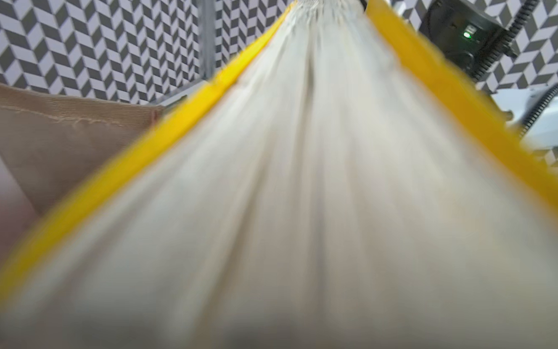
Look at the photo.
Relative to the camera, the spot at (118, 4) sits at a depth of 23.6 in.
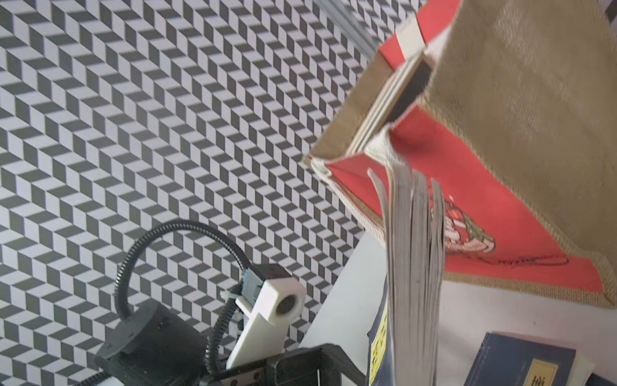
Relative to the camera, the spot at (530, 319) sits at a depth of 11.4 in.
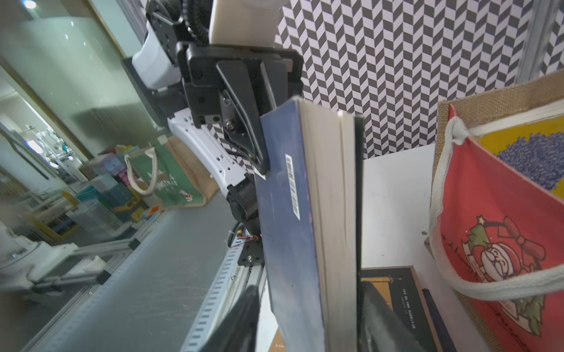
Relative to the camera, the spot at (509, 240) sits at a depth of 6.7 in.
